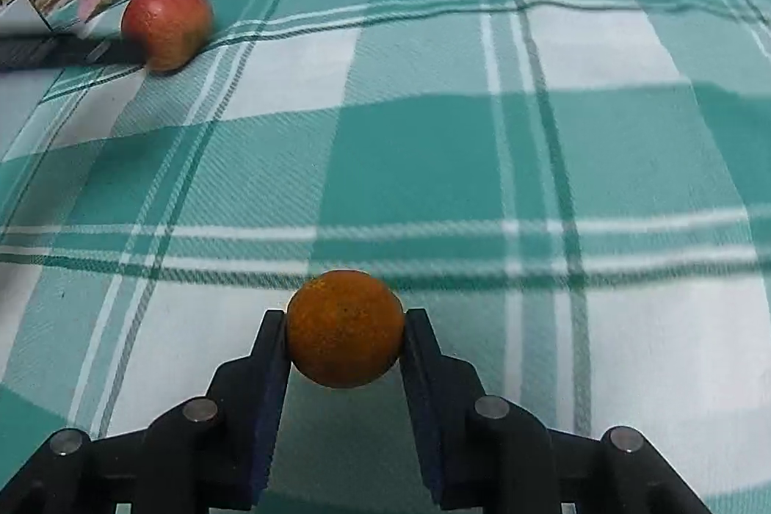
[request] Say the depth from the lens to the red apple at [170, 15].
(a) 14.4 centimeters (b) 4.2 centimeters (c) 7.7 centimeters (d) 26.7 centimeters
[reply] (d) 26.7 centimeters
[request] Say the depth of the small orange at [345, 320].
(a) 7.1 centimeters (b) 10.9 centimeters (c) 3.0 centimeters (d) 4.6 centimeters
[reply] (b) 10.9 centimeters
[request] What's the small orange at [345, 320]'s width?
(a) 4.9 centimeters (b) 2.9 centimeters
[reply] (b) 2.9 centimeters
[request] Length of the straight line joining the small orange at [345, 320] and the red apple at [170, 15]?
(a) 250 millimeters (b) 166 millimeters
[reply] (a) 250 millimeters
